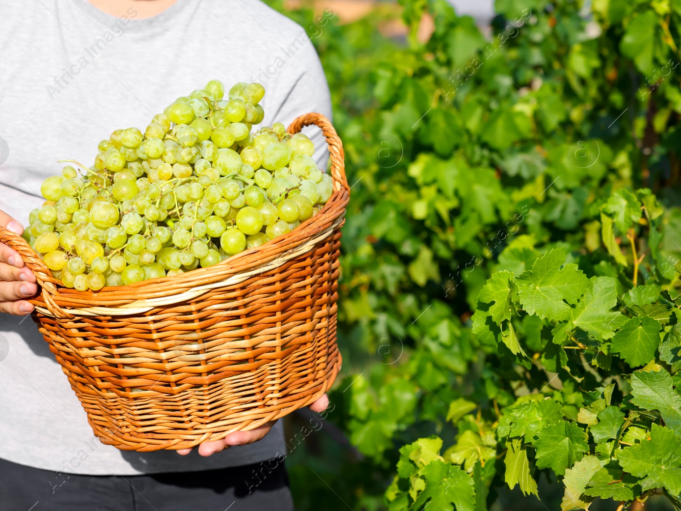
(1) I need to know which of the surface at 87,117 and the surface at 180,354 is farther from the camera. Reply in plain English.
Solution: The surface at 87,117, I'd say.
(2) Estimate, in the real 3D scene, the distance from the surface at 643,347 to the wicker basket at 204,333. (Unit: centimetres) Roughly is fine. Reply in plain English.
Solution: I'd say 46 centimeters.
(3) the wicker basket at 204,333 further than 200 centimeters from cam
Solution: No.
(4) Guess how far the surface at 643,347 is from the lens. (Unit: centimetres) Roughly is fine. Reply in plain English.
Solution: 88 centimeters or so.
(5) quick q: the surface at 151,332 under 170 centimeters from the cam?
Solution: Yes.
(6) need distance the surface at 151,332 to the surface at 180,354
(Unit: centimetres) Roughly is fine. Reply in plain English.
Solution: About 4 centimeters, straight-line.
